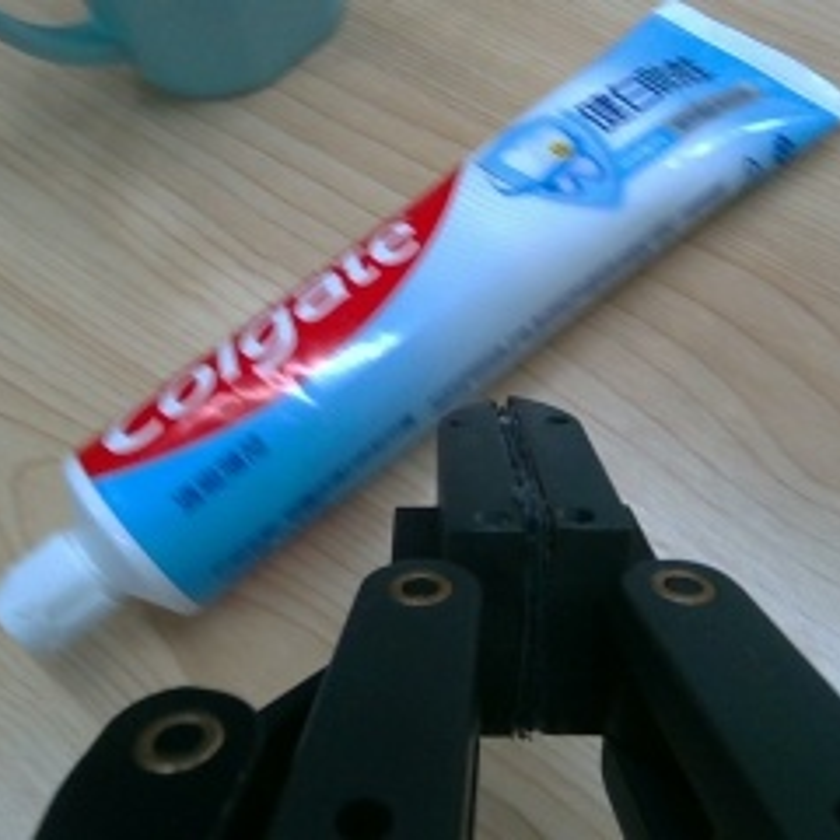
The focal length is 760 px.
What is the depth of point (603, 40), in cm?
21.3
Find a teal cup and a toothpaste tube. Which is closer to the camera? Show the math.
Teal cup: pixel (208, 47), depth ≈ 20.7 cm
Toothpaste tube: pixel (691, 110), depth ≈ 17.3 cm
Comparison: 17.3 < 20.7
Answer: toothpaste tube
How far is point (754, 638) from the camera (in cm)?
6.4
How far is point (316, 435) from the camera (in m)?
0.137
